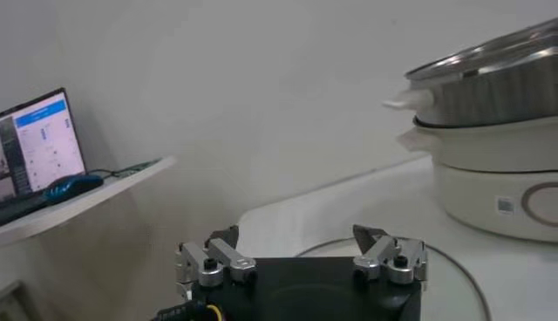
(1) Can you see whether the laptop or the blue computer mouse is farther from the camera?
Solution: laptop
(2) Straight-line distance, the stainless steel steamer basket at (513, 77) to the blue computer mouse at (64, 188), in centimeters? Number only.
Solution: 64.0
